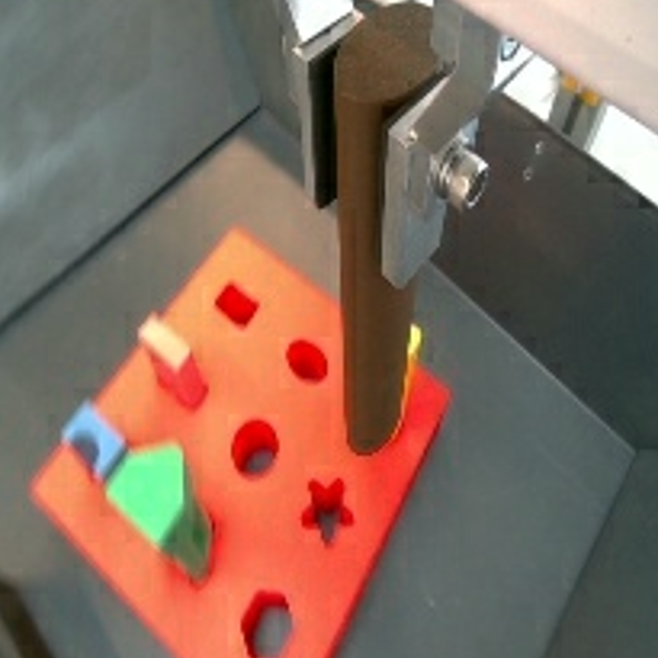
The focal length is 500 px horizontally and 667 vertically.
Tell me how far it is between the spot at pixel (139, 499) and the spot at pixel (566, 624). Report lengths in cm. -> 31.4 cm
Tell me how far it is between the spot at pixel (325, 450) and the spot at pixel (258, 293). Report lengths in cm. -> 12.4 cm
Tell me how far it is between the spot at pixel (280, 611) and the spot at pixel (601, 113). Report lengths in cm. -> 40.6 cm
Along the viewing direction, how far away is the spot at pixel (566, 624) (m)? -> 0.373 m
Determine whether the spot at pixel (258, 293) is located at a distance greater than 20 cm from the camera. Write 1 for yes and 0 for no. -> 1
